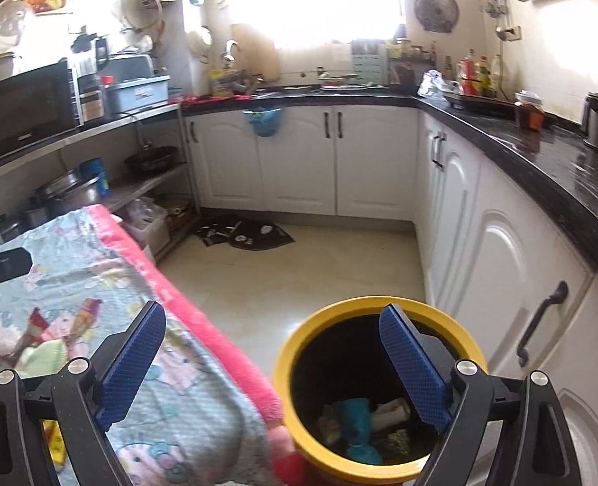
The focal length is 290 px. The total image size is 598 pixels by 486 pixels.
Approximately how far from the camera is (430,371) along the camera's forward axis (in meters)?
0.073

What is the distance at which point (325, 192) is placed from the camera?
1513 millimetres

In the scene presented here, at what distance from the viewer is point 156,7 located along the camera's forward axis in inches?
47.65

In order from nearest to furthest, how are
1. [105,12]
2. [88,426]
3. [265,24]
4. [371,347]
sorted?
[88,426]
[371,347]
[105,12]
[265,24]

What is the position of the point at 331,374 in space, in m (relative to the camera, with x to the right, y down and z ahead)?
(0.055, 0.213, 0.438)

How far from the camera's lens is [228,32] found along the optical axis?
1.597 metres

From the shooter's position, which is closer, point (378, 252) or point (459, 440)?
point (459, 440)

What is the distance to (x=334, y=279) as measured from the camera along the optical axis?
1280 millimetres

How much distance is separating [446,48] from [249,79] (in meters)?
1.298

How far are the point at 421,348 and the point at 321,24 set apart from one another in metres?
2.046

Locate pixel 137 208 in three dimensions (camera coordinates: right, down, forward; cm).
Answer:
(-76.8, -15.8, 123.0)

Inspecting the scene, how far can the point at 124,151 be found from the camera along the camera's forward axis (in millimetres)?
1463

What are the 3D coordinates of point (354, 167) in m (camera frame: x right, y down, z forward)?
(0.277, -0.371, 1.397)

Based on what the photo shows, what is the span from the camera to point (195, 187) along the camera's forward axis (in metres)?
1.679

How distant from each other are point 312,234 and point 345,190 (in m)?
0.308

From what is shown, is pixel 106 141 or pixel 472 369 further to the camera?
pixel 106 141

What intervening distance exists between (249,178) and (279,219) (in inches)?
11.56

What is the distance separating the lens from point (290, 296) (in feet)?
3.937

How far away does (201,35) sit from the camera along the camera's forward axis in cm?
146.0

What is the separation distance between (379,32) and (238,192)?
1.382m

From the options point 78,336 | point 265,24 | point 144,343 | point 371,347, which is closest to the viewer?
point 144,343

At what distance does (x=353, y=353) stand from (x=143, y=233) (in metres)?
1.147

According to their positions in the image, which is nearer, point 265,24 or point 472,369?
point 472,369
